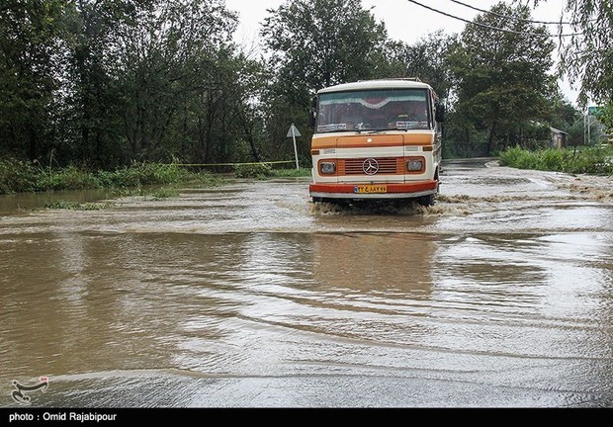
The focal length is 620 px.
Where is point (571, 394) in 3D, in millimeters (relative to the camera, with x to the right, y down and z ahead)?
(1265, 864, 2941)

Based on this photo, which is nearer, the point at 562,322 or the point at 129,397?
the point at 129,397

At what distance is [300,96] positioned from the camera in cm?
3834

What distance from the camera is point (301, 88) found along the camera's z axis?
3822cm

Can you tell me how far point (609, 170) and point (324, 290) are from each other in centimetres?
1977

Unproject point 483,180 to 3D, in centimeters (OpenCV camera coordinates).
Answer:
(618, -115, 2152)

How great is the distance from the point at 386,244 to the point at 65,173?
18957 mm

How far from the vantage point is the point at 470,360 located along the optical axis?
3.48 meters

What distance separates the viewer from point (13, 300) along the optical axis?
5.22 metres

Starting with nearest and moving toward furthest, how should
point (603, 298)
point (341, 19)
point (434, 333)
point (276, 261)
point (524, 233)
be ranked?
point (434, 333) < point (603, 298) < point (276, 261) < point (524, 233) < point (341, 19)

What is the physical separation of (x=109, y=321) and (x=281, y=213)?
25.9 ft

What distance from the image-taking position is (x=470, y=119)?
2514 inches

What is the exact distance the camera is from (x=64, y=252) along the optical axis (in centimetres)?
785

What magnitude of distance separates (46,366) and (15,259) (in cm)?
436

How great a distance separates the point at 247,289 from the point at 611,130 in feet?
67.5

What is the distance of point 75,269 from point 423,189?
6.56 meters

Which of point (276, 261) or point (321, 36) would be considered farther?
point (321, 36)

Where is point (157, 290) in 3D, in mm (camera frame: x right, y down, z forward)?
(-1330, 685, 5520)

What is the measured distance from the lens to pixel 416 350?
12.1ft

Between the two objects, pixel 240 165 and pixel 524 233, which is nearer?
pixel 524 233

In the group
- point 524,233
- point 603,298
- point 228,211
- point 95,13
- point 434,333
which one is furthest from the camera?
point 95,13

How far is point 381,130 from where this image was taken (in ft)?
37.8

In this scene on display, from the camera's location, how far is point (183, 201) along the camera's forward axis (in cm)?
1641
